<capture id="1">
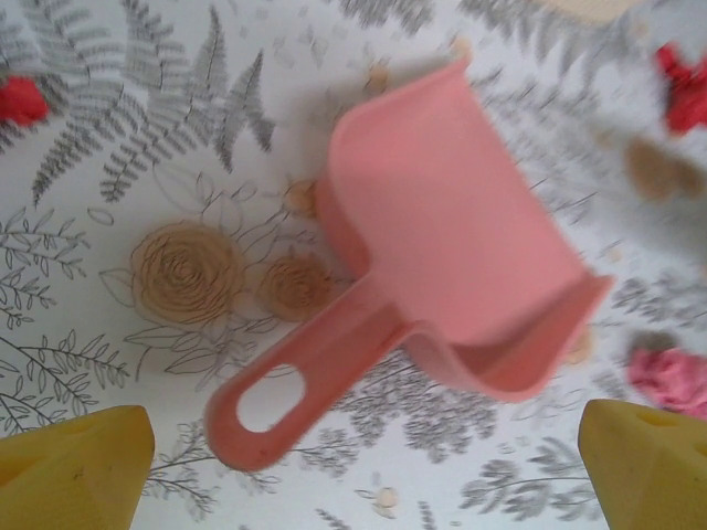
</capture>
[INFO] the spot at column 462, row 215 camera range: 22 cm
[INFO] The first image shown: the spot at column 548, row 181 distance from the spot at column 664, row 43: 20 cm
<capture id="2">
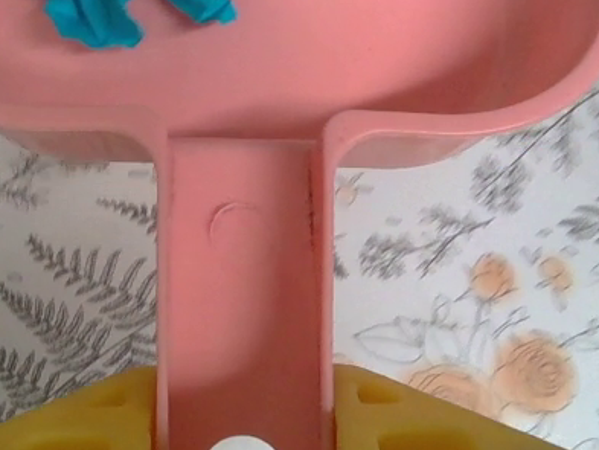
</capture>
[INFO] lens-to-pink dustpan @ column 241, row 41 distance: 12 cm
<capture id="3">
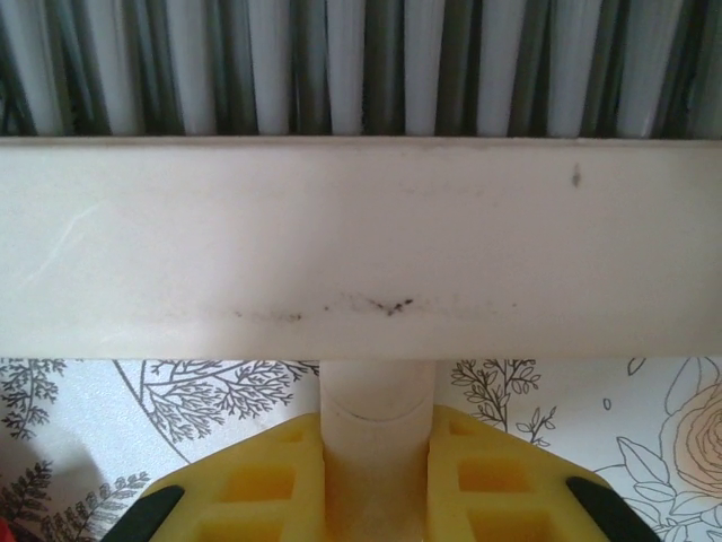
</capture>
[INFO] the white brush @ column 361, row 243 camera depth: 5 cm
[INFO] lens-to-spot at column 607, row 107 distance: 6 cm
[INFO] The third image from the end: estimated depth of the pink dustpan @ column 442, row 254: 21 cm
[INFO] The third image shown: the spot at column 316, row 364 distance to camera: 9 cm
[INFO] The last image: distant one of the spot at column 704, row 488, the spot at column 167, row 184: the spot at column 704, row 488
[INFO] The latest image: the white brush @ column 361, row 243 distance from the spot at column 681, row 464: 10 cm
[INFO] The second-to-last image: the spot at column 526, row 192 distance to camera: 26 cm
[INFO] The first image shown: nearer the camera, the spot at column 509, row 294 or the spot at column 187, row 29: the spot at column 187, row 29
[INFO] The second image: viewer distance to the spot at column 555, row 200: 26 cm
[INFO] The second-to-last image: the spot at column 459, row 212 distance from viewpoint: 25 cm
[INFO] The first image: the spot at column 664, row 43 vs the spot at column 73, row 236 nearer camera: the spot at column 73, row 236
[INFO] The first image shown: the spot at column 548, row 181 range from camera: 25 cm
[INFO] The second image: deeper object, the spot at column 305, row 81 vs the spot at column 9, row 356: the spot at column 9, row 356
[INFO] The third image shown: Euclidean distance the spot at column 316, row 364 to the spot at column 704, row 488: 10 cm
